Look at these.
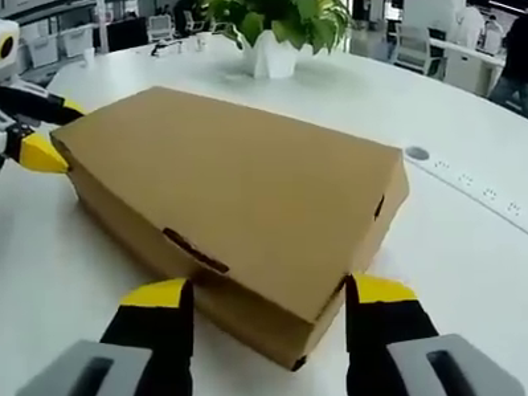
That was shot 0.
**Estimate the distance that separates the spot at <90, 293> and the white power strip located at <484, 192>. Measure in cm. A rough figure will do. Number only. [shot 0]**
45

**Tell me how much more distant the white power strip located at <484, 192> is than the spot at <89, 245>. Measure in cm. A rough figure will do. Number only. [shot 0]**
6

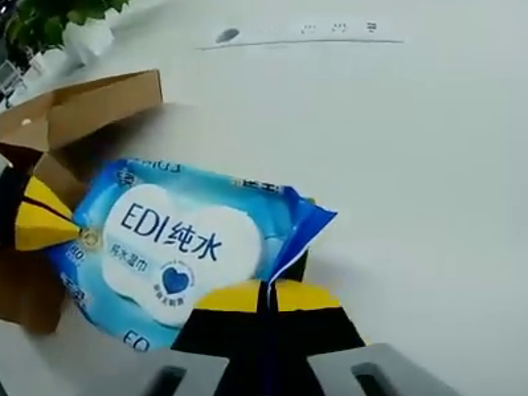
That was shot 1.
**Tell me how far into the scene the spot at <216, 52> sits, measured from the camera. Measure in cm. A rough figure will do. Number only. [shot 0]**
101

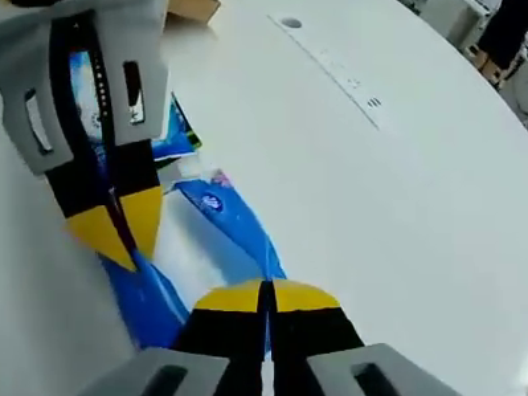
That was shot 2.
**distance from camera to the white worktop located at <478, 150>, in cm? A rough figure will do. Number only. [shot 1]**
17

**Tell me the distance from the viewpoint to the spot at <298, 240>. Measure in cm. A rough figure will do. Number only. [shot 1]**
13

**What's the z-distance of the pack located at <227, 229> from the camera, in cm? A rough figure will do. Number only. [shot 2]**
17

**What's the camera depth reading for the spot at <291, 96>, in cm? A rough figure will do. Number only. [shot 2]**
33

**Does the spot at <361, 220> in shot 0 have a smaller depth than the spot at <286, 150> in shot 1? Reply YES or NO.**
YES

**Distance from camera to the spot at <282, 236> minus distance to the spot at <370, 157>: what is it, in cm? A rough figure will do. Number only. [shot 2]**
-7

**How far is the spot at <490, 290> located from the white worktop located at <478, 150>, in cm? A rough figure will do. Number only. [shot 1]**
11

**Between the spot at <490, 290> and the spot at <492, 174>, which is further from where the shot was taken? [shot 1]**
spot at <492, 174>

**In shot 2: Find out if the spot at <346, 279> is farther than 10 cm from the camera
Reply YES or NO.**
YES

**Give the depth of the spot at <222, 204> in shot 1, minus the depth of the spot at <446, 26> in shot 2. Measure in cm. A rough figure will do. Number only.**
-181

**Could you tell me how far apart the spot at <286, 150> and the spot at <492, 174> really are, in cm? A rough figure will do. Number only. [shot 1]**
17

